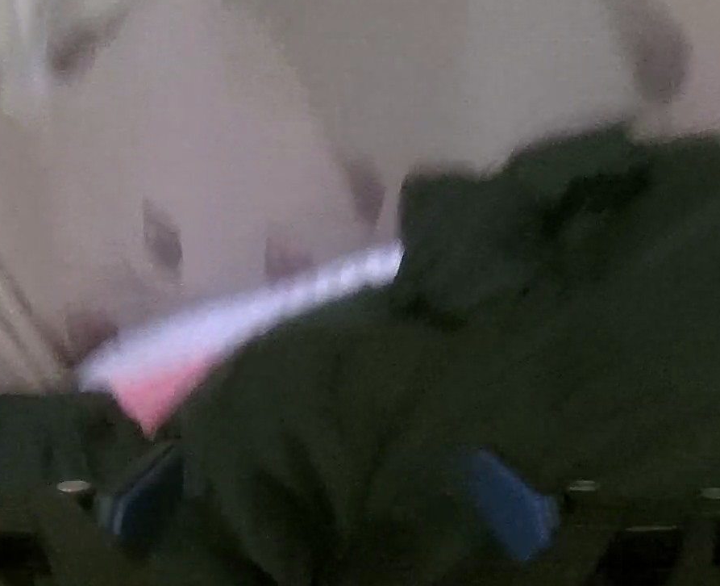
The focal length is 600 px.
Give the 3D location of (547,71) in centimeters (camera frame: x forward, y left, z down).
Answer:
(35.5, -12.0, -14.3)

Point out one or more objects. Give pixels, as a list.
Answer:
- black garment (580,322)

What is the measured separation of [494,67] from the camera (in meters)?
0.358

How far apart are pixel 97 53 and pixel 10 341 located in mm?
276

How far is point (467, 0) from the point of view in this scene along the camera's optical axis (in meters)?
0.340

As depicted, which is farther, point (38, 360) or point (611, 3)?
point (38, 360)

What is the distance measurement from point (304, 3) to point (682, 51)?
249 mm

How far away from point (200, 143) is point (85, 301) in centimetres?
18.4

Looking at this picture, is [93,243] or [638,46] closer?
[638,46]

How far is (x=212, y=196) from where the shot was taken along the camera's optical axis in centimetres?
43.0

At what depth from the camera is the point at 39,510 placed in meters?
0.077

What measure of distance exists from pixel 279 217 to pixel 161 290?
0.432 ft

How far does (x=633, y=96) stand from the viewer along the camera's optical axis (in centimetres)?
35.5

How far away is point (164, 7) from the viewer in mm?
377

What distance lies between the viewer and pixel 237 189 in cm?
42.0

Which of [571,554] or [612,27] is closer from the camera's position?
[571,554]

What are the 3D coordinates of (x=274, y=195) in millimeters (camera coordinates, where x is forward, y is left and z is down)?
(413, 59, -68)

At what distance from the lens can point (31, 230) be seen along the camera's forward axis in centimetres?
45.6
